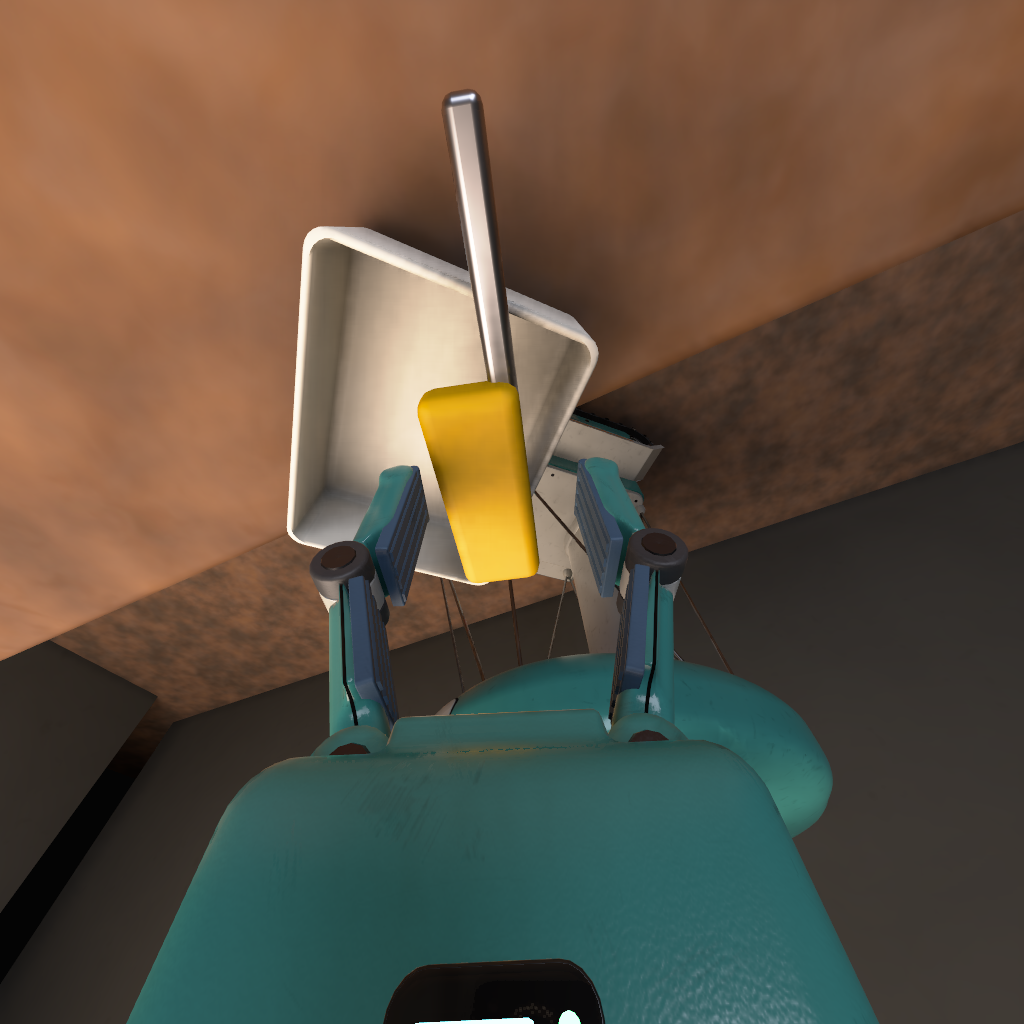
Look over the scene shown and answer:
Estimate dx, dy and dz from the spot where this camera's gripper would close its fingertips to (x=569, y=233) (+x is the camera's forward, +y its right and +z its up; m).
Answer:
(0.018, 0.027, 0.109)

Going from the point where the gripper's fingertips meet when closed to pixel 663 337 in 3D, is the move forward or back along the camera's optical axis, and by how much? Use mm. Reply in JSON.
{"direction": "forward", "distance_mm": 41}

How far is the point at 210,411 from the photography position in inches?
7.54

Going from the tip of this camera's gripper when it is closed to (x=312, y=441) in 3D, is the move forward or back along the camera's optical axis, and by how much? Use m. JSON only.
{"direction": "forward", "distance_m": 0.034}

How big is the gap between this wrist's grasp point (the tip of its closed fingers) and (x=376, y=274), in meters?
0.11

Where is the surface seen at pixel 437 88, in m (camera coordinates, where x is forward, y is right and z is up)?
(0.130, -0.025, 0.141)

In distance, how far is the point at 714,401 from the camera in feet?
3.54

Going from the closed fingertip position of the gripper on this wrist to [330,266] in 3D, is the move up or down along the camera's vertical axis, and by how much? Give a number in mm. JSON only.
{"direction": "up", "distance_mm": 84}

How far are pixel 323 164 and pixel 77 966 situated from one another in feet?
7.56

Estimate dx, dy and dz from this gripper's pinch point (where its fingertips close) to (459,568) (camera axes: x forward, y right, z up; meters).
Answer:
(0.070, -0.024, -0.031)

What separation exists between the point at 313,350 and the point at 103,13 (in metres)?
0.11

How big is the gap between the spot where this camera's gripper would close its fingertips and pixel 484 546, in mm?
32

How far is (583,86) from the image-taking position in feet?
0.43

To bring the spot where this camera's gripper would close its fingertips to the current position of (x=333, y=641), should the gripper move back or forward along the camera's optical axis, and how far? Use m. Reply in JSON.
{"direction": "back", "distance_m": 0.046}

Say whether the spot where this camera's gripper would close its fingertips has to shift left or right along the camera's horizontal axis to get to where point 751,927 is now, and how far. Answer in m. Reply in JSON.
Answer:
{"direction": "right", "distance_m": 0.027}

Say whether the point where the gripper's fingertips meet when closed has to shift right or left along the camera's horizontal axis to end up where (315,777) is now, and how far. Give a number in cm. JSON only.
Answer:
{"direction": "left", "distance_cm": 2.1}

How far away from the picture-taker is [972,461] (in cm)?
120.4

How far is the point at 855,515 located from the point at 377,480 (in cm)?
154.9

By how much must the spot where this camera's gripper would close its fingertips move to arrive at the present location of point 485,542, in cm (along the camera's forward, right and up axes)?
(2.5, -0.7, -1.4)

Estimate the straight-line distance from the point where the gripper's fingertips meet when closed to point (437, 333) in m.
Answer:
0.09
